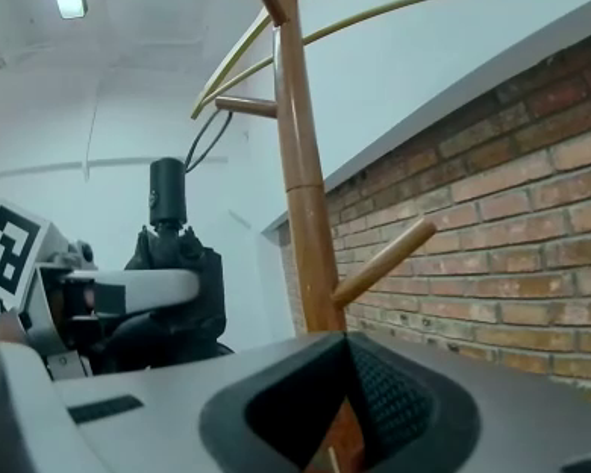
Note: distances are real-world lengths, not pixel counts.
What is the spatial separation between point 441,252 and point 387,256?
47.6 cm

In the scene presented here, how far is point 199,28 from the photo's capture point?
1538 mm

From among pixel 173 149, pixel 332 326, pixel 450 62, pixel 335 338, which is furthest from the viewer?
pixel 173 149

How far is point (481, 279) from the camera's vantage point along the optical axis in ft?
1.35

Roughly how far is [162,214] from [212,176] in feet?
6.36

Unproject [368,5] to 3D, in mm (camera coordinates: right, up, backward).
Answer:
(167, 628, -425)

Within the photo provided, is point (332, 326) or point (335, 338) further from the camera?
point (332, 326)

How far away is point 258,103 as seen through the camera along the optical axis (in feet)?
0.68

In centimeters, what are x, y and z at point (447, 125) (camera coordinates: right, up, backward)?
(36.1, 27.2, -43.8)

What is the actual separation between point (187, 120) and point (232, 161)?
589 mm

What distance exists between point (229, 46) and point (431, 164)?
2.31m

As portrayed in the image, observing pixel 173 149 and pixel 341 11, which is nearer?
pixel 341 11

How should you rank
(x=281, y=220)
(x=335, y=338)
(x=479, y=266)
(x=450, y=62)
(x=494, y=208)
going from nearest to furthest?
(x=335, y=338) < (x=450, y=62) < (x=494, y=208) < (x=479, y=266) < (x=281, y=220)

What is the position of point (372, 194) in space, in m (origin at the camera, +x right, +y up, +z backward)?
(0.264, 0.145, -0.757)

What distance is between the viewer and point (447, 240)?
489 millimetres

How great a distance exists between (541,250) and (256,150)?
1795 mm

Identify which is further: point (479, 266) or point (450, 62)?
point (479, 266)

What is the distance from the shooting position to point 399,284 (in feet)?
2.22

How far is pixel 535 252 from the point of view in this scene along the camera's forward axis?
11.47 inches

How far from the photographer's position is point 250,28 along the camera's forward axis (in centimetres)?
27.6

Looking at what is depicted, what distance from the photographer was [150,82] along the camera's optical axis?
186.9 cm

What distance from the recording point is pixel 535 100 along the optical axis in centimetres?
23.8

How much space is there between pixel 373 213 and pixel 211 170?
165.0 cm
